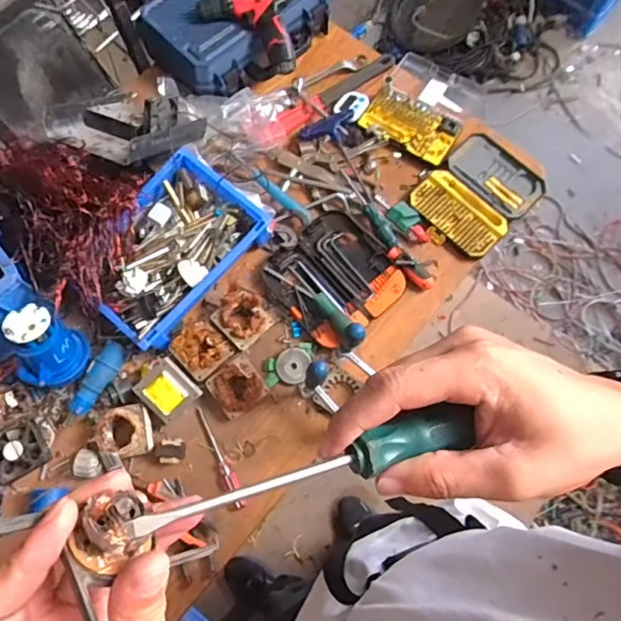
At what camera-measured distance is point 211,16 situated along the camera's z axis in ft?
3.250

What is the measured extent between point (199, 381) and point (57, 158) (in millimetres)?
425

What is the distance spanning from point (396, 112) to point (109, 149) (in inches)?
22.47

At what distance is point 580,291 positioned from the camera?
5.923 feet

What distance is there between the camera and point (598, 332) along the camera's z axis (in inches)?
68.62

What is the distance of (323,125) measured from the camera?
100.1cm

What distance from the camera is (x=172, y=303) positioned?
0.836 metres

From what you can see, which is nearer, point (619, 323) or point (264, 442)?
point (264, 442)

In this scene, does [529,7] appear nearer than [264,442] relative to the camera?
No

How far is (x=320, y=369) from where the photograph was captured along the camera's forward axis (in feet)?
2.311

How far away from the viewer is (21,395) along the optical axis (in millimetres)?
861

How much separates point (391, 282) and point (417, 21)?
1790 millimetres

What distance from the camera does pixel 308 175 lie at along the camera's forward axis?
3.239ft

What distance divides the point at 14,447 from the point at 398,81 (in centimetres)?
103.0

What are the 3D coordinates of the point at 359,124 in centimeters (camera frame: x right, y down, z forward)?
(10.1, -38.7, 103.4)

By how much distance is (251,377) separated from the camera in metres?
0.831

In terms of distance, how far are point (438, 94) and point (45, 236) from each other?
821 mm

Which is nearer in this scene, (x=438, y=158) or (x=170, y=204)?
(x=170, y=204)

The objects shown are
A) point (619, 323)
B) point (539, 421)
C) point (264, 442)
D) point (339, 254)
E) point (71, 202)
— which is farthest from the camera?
point (619, 323)

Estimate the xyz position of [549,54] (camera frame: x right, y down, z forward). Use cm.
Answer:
(105.6, -112.9, 219.0)

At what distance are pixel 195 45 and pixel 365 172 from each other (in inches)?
16.27

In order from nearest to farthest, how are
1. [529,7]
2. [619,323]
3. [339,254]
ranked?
[339,254], [619,323], [529,7]

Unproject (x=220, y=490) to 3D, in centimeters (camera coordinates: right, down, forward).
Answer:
(-14.6, 29.3, 81.3)
